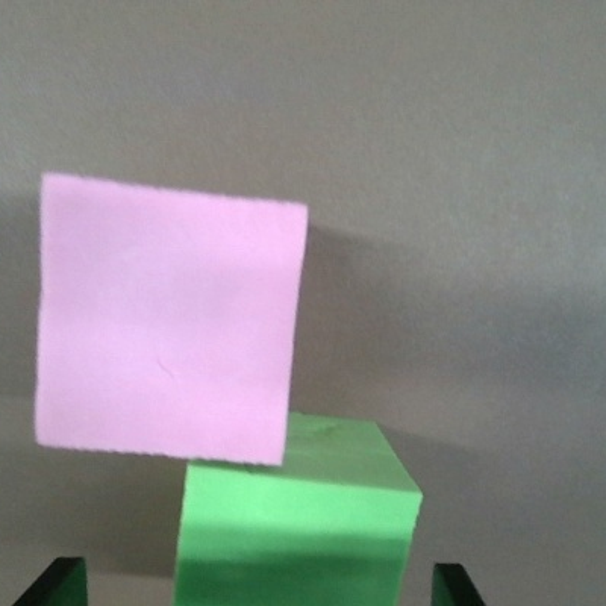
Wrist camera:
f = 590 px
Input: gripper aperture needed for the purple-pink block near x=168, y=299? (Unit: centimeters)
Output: 5.6 centimeters
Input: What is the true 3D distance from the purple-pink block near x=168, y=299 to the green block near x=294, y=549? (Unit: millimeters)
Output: 69 millimeters
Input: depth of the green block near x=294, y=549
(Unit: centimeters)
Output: 14.8 centimeters
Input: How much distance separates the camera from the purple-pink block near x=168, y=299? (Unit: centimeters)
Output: 13.1 centimeters
